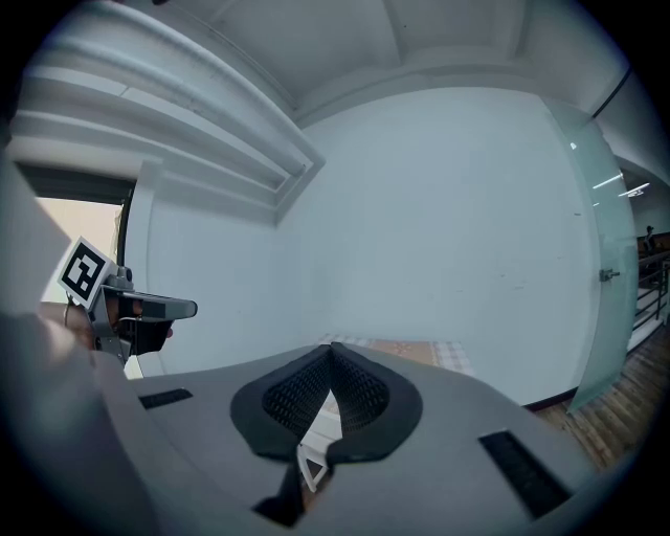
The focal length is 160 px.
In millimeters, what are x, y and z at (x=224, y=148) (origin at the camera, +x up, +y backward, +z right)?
(778, -774, -719)

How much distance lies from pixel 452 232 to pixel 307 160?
1.200m

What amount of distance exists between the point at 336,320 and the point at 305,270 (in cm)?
42.9

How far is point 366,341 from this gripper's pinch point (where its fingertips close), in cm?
83.1

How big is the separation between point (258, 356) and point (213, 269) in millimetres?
698

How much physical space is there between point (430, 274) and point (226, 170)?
4.911 ft

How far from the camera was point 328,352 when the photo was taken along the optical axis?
100 mm

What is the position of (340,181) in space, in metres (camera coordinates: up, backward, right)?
(0.597, -1.039, 0.051)

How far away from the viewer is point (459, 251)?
734 millimetres

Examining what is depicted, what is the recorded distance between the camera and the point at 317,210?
1.119m

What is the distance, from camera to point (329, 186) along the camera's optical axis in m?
1.078

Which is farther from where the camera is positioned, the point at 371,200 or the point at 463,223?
the point at 371,200

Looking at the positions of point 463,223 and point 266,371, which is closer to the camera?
point 266,371

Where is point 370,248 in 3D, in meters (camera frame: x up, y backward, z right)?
(0.106, -0.951, 0.224)

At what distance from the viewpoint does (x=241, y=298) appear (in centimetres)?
96.8

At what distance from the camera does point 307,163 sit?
3.851 ft

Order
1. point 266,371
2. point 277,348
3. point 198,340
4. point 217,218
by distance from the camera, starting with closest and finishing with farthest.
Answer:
point 266,371 < point 198,340 < point 217,218 < point 277,348

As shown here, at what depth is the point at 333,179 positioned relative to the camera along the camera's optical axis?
3.494ft

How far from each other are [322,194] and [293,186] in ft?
1.055

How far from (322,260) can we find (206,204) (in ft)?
2.768

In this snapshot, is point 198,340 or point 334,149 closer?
point 198,340

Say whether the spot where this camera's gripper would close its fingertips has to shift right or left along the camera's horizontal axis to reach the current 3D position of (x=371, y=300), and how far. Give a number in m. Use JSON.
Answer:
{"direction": "right", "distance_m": 0.238}

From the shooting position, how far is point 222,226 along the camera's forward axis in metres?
0.888

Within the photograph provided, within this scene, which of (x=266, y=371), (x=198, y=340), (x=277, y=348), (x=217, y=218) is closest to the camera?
(x=266, y=371)

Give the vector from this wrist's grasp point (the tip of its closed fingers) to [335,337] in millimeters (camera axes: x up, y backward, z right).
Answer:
(-389, -816, 19)

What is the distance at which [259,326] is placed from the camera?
1.064 meters

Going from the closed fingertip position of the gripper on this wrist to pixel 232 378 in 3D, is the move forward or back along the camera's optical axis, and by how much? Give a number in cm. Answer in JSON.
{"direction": "back", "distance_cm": 4.8}
